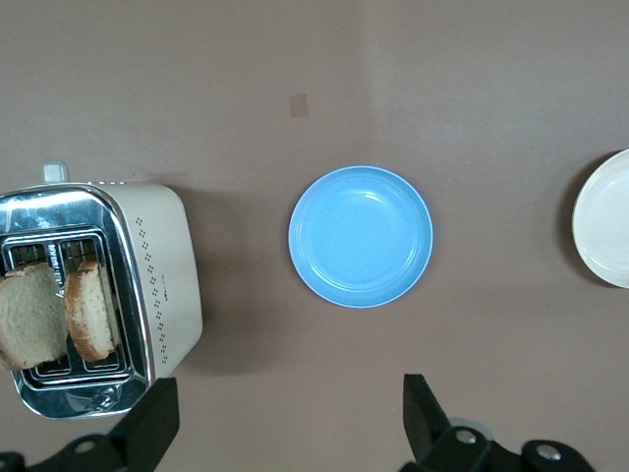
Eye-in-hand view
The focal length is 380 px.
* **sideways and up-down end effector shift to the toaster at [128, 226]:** 0.182 metres to the left / 0.056 metres up
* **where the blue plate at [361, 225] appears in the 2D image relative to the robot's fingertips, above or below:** above
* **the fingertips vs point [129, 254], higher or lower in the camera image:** lower
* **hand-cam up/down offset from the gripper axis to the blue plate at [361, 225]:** 0.050 metres up
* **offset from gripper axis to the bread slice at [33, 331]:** 0.274 metres to the left / 0.048 metres down
